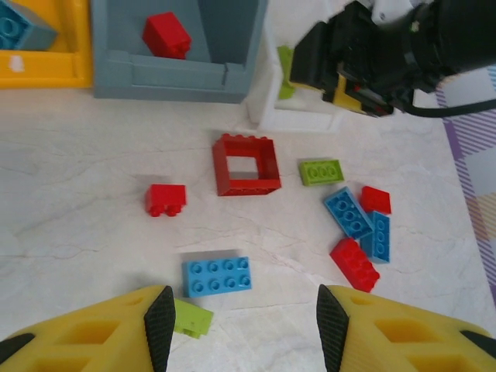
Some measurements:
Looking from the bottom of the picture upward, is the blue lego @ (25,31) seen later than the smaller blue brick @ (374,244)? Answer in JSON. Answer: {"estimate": "yes"}
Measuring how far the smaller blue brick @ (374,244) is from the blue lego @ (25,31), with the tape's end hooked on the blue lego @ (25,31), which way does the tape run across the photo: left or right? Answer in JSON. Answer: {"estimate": "right"}
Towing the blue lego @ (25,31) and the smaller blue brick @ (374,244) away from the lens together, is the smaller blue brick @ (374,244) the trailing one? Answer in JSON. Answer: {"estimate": "no"}
